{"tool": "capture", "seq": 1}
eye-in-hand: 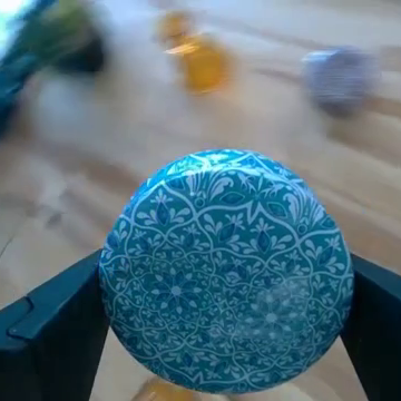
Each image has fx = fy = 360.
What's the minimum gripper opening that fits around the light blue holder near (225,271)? 59 millimetres
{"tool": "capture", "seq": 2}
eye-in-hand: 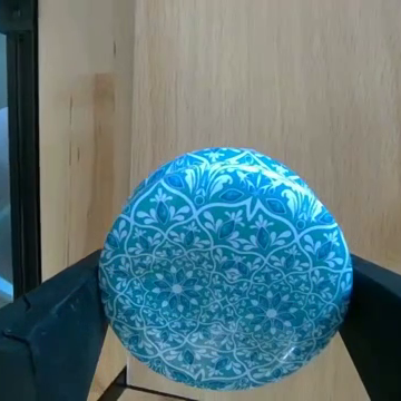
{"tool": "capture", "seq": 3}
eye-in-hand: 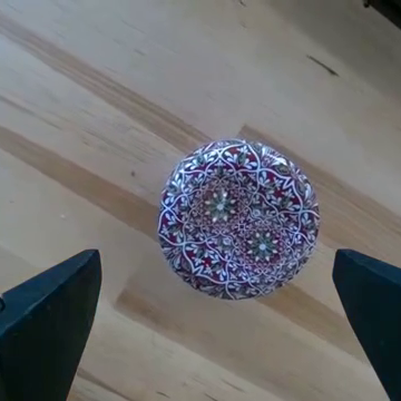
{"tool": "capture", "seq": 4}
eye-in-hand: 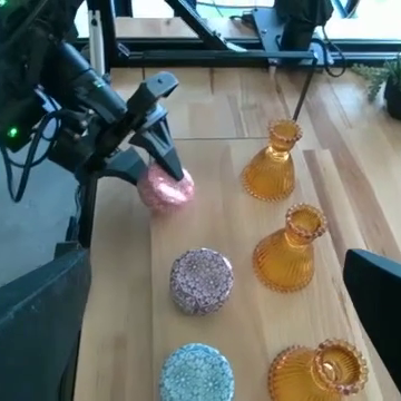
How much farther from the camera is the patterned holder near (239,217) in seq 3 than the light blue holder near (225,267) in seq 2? 55 millimetres
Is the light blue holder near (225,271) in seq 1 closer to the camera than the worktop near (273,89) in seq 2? yes
